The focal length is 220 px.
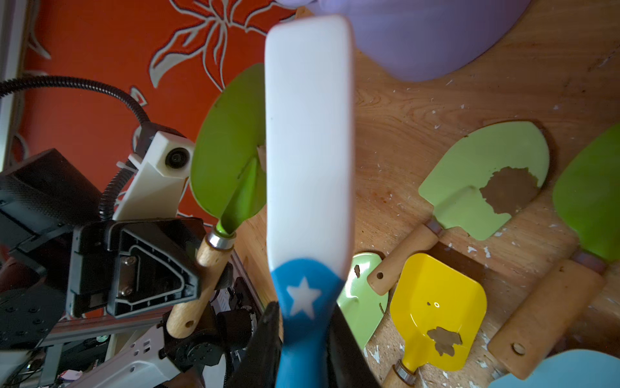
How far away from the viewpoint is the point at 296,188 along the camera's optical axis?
6.9 centimetres

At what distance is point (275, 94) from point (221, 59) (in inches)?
22.00

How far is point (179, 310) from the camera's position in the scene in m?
0.169

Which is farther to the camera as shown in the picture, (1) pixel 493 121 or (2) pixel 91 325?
(2) pixel 91 325

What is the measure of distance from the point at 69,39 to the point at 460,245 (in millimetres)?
661

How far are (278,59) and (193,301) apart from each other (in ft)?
0.557

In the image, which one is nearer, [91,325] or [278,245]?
[278,245]

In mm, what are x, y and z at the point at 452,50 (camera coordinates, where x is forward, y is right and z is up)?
(202, 139, 121)

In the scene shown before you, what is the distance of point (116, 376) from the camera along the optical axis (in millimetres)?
287

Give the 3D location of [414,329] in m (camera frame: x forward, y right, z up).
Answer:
(0.219, 0.112, -0.132)

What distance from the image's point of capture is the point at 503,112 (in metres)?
0.199

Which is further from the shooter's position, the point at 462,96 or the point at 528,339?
the point at 462,96

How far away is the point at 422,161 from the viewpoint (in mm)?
245

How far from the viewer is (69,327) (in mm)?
528

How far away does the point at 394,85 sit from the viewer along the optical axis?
0.950 ft

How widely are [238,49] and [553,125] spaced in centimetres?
58.0

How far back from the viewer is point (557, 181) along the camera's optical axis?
0.161 metres

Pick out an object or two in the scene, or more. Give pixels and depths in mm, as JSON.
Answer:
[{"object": "white-headed brush", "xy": [309, 134], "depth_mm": 67}]
